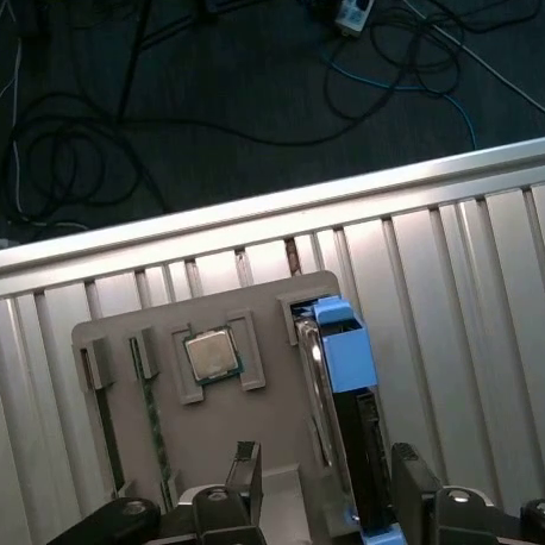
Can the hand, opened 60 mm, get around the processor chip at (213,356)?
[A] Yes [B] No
[A]
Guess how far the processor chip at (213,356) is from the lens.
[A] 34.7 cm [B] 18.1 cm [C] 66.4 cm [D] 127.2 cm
[A]
